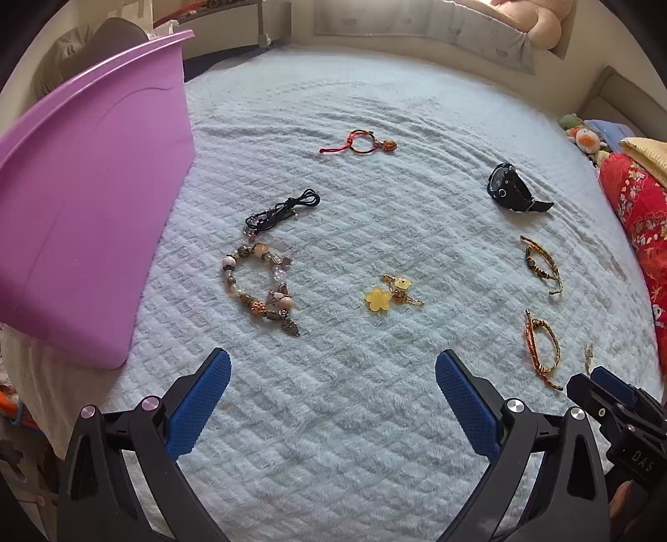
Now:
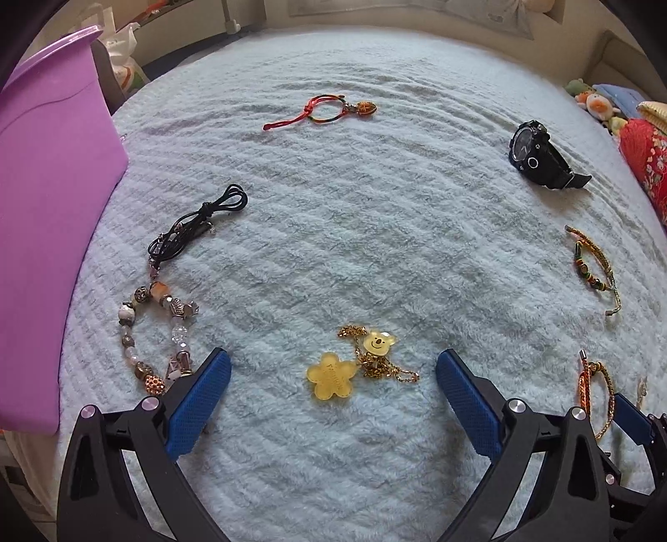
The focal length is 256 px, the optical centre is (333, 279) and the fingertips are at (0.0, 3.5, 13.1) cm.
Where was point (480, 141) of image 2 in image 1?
[467, 176]
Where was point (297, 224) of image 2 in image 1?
[353, 219]
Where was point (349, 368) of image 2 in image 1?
[387, 295]
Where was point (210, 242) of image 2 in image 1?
[294, 223]
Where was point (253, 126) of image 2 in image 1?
[309, 147]
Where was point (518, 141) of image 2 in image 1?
[494, 176]
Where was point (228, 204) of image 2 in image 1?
[305, 201]
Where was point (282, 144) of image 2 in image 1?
[335, 166]
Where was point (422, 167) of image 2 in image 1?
[426, 192]
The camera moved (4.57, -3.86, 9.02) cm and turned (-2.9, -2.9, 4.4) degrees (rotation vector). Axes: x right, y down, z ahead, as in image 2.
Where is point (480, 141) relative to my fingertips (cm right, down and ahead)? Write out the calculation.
Match in image 1: (467, 176)
Lens distortion: too large to triangulate
Estimated depth ~ 18.8 cm
Right of the camera ~ 14.0 cm
Down from the camera ~ -13.1 cm
From the fingertips = (right, down, depth) - fingertips = (14.0, -13.1, 18.8) - (0.0, 3.5, 13.1) = (14.0, -16.6, 5.7) cm
Is that point where the fingertips would close? no
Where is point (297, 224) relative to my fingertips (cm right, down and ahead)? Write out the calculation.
Match in image 1: (353, 219)
Lens distortion: small
Without the rotation = (353, 219) rotated by (2.9, 2.9, -4.4) degrees = (361, 203)
Shift in x = 361 - 297 = 64 px
Pixels from centre = 361 - 333 = 28 px
Depth = (focal length * move right - pixels from centre * move ahead) / shift = (256 * 4.57 - 28 * 9.02) / 64 = (1169.92 - 252.56) / 64 = 917.36 / 64 = 14.3 cm
Right of the camera = (x - centre x) * depth / focal length = (297 - 333) * 14.3 / 256 = -2.0 cm
Down from the camera = (y - centre y) * depth / focal length = (224 - 279) * 14.3 / 256 = -3.1 cm
From the fingertips = (right, down, depth) - fingertips = (-2.0, -3.1, 14.3) - (0.0, 3.5, 13.1) = (-2.0, -6.6, 1.2) cm
Is that point where the fingertips would close? no
